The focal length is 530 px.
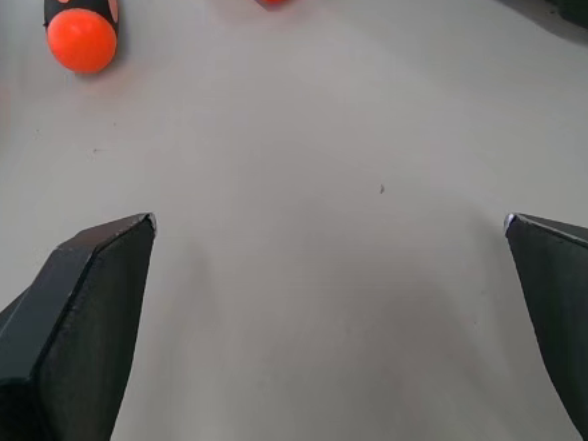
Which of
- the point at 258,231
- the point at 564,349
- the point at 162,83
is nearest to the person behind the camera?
the point at 564,349

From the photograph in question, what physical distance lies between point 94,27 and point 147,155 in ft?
0.177

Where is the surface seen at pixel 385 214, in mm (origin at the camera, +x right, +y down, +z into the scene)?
(22, -1, 127)

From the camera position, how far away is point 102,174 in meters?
0.159

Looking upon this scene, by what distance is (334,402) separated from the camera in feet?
0.354

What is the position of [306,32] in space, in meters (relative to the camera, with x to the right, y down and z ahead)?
(0.004, -0.061, 0.170)

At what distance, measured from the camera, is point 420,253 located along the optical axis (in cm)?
12.0

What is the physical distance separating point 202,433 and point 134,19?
157mm

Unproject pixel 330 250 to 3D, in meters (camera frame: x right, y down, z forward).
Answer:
(0.009, 0.007, 0.125)

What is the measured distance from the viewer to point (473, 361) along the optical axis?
10.6 cm

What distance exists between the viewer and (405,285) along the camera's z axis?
0.384 feet

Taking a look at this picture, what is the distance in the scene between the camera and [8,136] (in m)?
0.180

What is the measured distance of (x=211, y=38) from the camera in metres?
0.181

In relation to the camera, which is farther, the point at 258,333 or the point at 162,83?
the point at 162,83

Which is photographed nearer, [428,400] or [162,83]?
[428,400]

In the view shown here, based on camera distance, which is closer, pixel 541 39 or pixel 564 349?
pixel 564 349

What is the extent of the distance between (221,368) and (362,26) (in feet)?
0.367

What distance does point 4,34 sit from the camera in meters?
0.219

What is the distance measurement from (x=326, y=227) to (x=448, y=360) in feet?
0.135

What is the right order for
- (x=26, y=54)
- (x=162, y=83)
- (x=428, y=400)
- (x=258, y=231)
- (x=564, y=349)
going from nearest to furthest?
(x=564, y=349)
(x=428, y=400)
(x=258, y=231)
(x=162, y=83)
(x=26, y=54)

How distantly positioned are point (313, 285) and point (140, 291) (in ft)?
0.133

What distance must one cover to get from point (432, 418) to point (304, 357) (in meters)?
0.028

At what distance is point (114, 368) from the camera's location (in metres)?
0.080
